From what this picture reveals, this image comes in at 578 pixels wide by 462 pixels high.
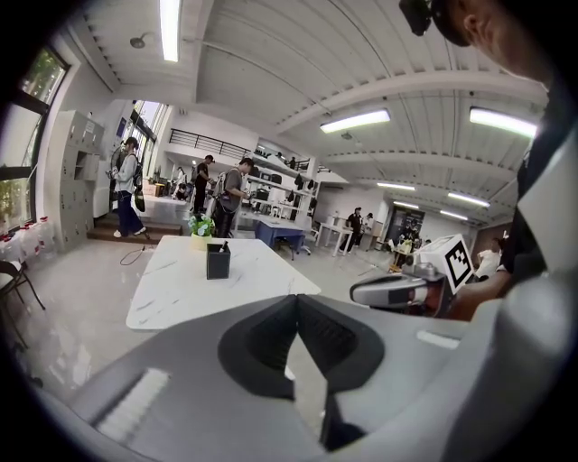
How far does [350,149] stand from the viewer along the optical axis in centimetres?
313.6

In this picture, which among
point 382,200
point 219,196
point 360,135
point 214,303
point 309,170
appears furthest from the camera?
point 382,200

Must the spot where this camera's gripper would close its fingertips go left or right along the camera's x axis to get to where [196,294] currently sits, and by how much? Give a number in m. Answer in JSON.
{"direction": "left", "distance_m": 0.319}

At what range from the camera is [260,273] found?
62.2cm

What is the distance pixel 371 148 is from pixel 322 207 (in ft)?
10.28

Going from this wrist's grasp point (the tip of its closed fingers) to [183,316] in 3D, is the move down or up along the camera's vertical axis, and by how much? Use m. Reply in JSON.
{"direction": "down", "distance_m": 0.183}

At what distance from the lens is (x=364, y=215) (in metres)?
4.97

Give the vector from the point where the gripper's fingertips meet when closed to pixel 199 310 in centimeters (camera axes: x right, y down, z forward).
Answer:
(-27.3, 18.3, 20.7)

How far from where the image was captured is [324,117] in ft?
7.13

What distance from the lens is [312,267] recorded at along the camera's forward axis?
8.674 feet

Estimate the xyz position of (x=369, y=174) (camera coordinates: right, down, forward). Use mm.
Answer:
(2905, -2027, 4391)

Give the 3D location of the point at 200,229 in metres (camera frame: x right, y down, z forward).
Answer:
(-0.462, 0.000, 0.628)

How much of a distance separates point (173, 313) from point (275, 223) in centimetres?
243.4

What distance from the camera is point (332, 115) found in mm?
2020

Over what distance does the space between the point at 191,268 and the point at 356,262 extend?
3862mm

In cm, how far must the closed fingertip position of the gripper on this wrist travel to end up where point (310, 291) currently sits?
52.1

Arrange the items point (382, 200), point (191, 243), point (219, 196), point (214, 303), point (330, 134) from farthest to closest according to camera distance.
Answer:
point (382, 200), point (330, 134), point (219, 196), point (191, 243), point (214, 303)

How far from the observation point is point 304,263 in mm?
2743

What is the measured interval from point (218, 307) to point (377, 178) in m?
5.85

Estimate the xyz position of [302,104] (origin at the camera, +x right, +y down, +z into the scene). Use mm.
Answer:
(206, -2265, 1930)

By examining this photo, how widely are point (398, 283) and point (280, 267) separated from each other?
2.071 ft

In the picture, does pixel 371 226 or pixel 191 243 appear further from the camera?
pixel 371 226

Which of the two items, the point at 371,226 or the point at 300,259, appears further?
the point at 371,226

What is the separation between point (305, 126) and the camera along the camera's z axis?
105.16 inches

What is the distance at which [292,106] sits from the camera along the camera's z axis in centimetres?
206.3

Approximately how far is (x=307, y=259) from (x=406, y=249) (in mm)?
2277

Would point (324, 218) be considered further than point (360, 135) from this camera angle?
Yes
